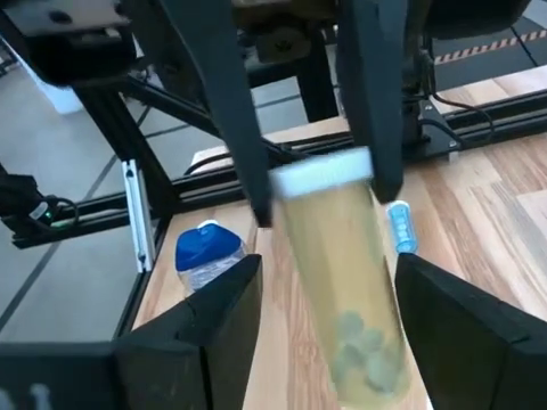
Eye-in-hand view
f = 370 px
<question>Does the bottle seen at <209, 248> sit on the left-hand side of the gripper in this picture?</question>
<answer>Yes.</answer>
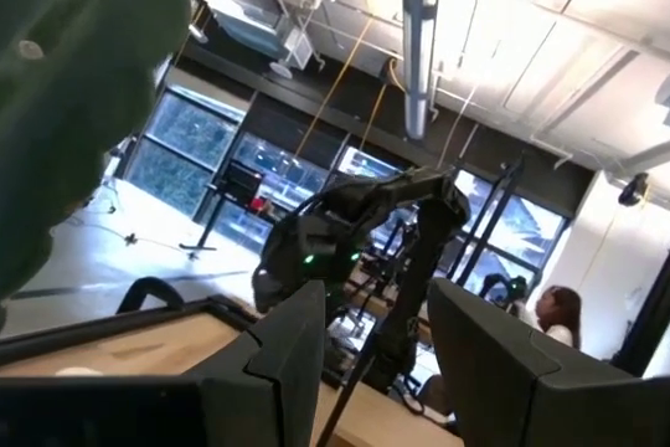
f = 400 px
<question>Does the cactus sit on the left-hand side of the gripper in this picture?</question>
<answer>Yes.</answer>
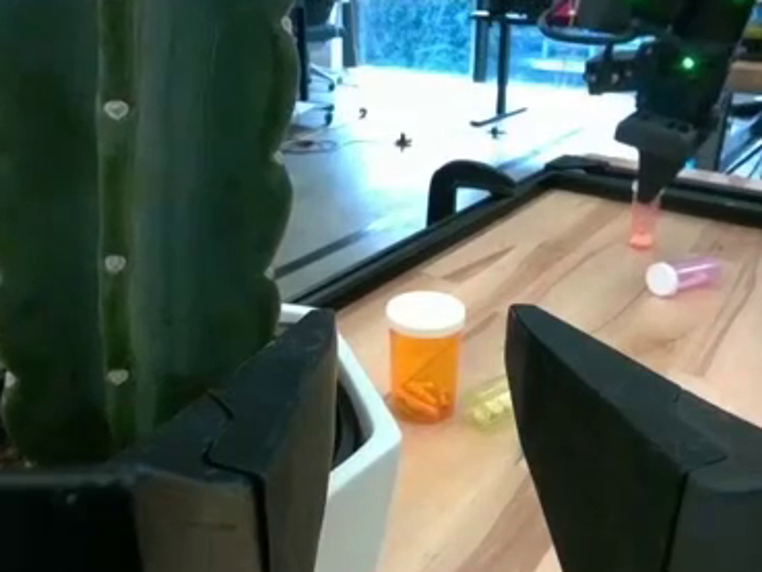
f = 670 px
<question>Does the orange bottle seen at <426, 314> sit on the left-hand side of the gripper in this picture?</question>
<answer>No.</answer>
